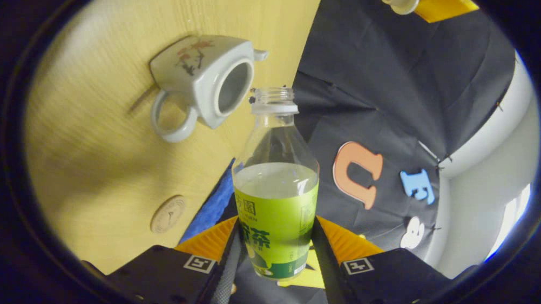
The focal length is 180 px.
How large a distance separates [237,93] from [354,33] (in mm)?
883

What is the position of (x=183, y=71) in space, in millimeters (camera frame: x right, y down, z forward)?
(-60, -61, 95)

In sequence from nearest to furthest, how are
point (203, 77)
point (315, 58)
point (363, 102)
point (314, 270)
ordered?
1. point (203, 77)
2. point (314, 270)
3. point (315, 58)
4. point (363, 102)

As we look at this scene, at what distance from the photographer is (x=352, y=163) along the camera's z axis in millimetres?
710

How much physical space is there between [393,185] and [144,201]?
39.61 inches

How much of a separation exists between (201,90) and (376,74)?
0.91 m

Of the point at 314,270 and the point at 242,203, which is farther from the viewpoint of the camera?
the point at 314,270

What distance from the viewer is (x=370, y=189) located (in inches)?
26.91

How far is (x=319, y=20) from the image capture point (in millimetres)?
607

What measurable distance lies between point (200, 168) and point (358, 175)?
64.9cm

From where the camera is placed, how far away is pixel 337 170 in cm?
67.5

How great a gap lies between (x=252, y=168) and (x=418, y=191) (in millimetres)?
1203

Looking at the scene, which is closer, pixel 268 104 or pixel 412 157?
pixel 268 104

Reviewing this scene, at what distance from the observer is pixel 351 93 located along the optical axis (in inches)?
34.41

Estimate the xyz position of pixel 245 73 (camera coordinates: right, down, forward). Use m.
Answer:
(-0.023, -0.079, 0.138)

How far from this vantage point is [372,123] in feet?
2.80

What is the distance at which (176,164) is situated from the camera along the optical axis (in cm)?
25.2

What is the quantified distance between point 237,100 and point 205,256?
0.14m

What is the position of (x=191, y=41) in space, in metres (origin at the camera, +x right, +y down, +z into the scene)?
(-0.071, -0.106, 0.109)

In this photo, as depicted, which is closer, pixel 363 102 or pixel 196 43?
pixel 196 43

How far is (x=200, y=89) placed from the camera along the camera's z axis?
0.324ft

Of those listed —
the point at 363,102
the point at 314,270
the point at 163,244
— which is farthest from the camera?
the point at 363,102

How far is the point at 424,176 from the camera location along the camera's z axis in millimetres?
849
